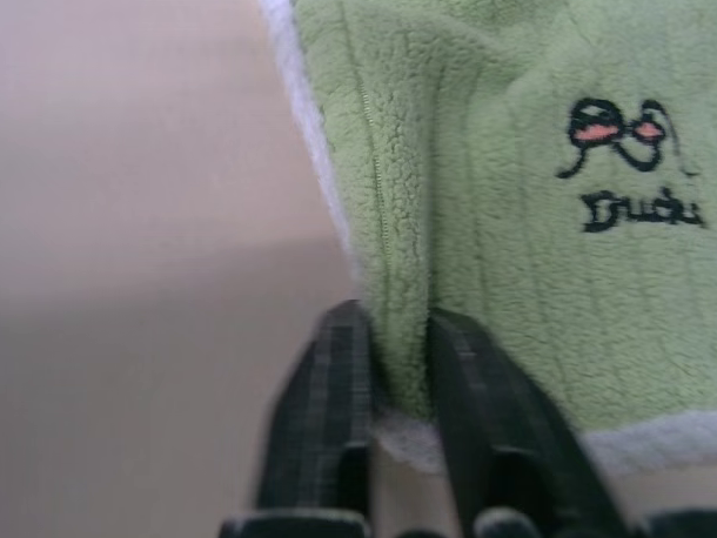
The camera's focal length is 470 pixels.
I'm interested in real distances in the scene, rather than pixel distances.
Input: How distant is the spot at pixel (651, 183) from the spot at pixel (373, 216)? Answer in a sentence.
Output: The distance is about 0.071m.
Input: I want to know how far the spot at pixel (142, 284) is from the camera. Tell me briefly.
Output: Somewhere near 0.100m.
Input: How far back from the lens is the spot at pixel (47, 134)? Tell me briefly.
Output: Approximately 0.108m.
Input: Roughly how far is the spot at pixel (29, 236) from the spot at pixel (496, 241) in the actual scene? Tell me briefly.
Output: Looks like 0.102m.
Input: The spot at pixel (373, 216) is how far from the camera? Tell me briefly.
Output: About 0.095m from the camera.
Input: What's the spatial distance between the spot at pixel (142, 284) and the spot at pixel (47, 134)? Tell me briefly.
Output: ~0.044m
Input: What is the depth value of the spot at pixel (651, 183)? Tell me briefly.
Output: Somewhere near 0.112m.
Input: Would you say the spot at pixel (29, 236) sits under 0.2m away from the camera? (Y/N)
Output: Y.
